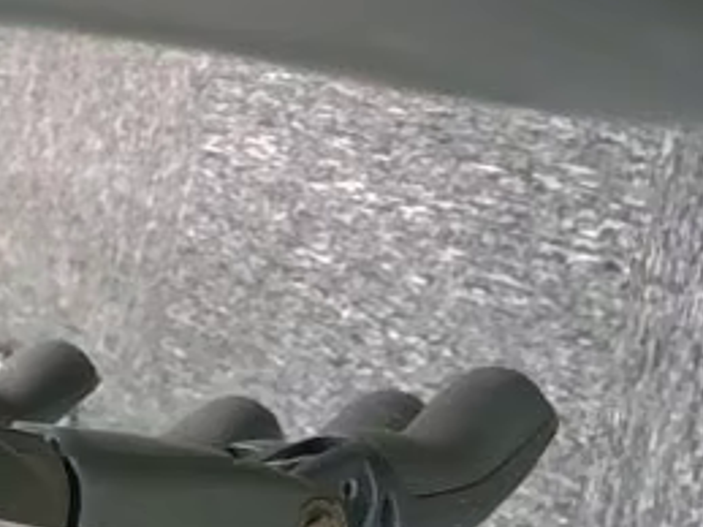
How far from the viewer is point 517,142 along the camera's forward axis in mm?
905

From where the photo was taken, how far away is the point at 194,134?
4.189ft

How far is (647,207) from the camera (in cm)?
80.8

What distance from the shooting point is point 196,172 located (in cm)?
126.1

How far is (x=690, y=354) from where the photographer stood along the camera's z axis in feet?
2.543

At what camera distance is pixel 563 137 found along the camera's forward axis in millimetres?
870

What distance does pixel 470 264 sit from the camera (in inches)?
36.59

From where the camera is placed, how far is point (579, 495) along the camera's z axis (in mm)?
832

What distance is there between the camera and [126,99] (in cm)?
140.7
